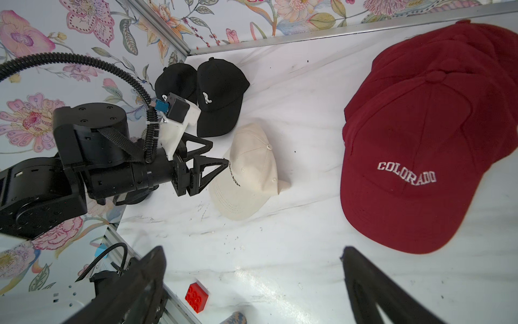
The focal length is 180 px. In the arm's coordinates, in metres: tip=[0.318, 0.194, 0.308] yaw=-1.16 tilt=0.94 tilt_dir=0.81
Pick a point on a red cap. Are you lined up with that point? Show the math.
Red cap: pixel (430, 127)
Where the gripper would land if lowered vertically: (327, 240)
Offset right in the picture ~ 0.143 m
Offset up in the picture ~ 0.118 m
Picture right, in the arm's axes = (cos(yaw), sin(yaw)) = (cos(-1.16), sin(-1.16)) = (0.399, -0.917)
Picture up, in the arm's axes = (-sin(yaw), cos(yaw)) = (0.917, 0.399)
Move = offset right * picture right + offset up * picture up = 0.143 * (0.399, -0.917) + 0.118 * (0.917, 0.399) = (0.165, -0.084) m
Goal = tip + move = (0.318, 0.194) + (0.165, -0.084) = (0.483, 0.110) m
Distance to move = sqrt(0.165**2 + (-0.084)**2) = 0.185 m
Lined up (within 0.02 m)? 0.185 >= 0.02, so no
